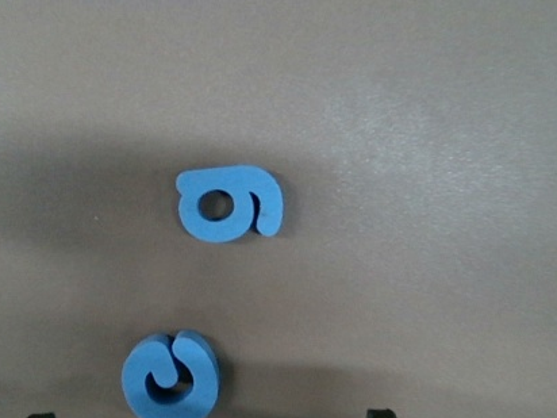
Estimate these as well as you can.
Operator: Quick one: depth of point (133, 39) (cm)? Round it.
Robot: 17 cm
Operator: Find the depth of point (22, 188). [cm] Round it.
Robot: 17 cm
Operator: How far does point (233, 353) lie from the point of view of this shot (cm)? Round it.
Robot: 17 cm
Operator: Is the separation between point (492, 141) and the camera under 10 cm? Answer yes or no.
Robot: No
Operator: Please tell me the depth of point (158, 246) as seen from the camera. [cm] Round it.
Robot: 17 cm
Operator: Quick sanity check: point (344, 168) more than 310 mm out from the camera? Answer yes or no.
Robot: No
